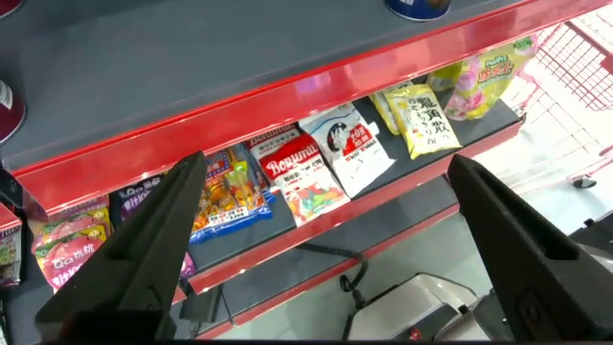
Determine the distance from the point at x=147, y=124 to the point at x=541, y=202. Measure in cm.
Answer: 143.3cm
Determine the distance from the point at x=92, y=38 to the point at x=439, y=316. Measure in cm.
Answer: 93.5cm
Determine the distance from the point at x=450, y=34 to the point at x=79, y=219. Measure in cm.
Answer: 66.3cm
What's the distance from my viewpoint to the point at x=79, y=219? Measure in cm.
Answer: 58.0cm
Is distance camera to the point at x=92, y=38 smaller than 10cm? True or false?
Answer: false
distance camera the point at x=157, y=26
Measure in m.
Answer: 0.290m
